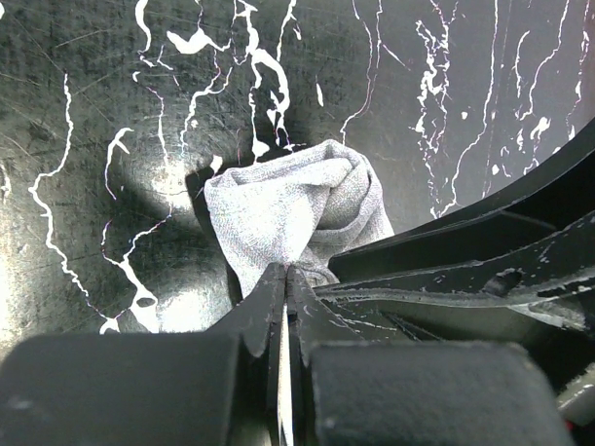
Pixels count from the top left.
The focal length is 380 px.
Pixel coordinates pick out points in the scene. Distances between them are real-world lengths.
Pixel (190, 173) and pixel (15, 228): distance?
approx. 6.5 cm
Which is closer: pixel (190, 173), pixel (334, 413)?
pixel (334, 413)
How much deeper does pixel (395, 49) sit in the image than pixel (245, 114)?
approx. 3.1 cm
